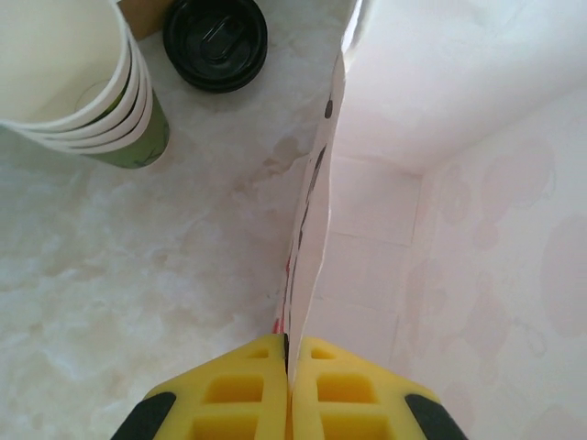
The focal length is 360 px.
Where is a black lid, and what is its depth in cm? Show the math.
Location: (215, 38)
Edge pixels: (164, 46), (266, 46)
Size in pixels = 266 - 164 = 102 px
Actual size ~ 8.7 cm
Depth = focal length * actual size / size in pixels = 360 * 8.7 / 102 = 30.7 cm
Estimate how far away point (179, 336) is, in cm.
32.2
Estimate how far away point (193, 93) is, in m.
0.340
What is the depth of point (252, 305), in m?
0.329
